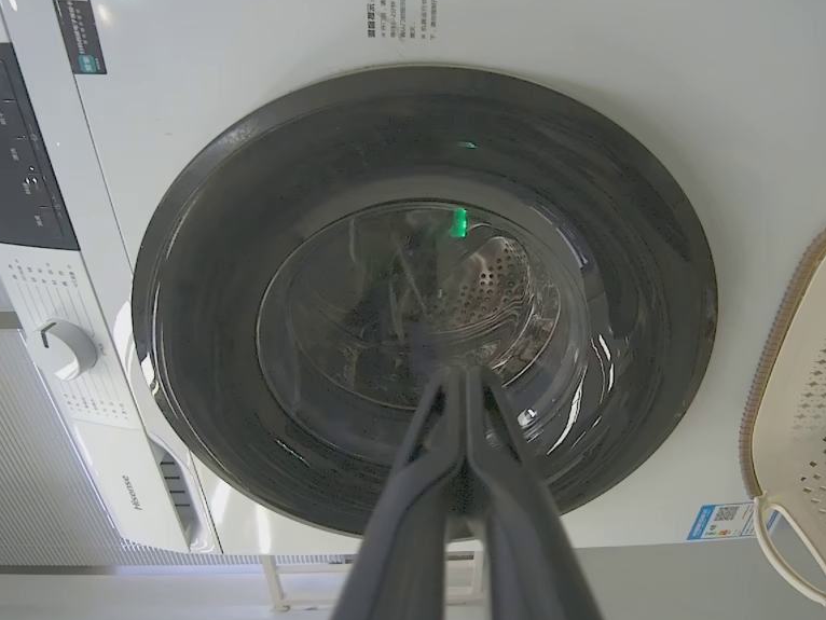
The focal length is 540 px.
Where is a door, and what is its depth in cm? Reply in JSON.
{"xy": [189, 263], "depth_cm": 37.6}
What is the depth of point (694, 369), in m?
0.443
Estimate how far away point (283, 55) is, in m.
0.344
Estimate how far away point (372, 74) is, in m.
0.324
